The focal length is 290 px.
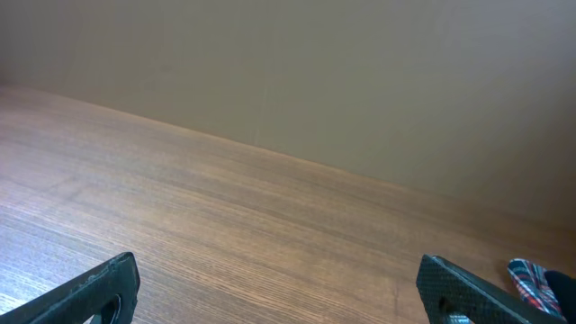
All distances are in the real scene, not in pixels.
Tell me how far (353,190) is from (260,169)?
0.598ft

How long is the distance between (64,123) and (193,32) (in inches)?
12.99

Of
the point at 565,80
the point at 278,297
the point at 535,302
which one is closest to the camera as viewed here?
the point at 278,297

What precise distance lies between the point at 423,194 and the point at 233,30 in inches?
19.74

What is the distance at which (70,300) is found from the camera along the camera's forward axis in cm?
6.4

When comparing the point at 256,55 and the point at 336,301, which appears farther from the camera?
the point at 256,55

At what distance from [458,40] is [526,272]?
0.365 m

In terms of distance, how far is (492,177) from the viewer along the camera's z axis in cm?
55.8

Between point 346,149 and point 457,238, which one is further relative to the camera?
point 346,149

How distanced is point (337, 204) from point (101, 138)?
1.561 feet

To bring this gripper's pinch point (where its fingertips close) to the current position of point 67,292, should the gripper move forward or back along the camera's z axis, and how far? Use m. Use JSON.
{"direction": "back", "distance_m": 0.029}

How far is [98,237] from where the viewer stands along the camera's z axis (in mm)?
343

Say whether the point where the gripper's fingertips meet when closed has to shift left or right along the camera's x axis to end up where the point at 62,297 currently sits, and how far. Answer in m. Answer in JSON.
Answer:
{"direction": "left", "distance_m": 0.049}

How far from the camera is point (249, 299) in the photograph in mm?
304

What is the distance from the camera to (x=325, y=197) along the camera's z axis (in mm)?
517

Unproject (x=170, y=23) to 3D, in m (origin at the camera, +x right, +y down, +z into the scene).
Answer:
(-0.235, -0.281, 0.594)

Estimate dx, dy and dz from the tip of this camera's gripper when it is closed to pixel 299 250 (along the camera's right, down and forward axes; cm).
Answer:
(1.9, 8.3, 28.8)

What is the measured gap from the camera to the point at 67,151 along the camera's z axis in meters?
0.507

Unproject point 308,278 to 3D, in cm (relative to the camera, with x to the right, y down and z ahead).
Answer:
(2.7, 13.8, 34.3)

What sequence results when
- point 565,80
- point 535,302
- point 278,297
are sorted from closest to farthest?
1. point 278,297
2. point 535,302
3. point 565,80

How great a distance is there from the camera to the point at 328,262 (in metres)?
0.372

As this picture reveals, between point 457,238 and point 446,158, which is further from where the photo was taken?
point 446,158

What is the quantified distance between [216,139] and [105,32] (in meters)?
0.339

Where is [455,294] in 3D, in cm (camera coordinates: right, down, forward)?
(4.5, 3.5, 7.6)

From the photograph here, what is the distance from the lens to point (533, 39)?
0.456 meters

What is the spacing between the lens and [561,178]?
1.728 feet

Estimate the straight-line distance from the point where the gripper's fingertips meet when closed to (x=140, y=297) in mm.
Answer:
256
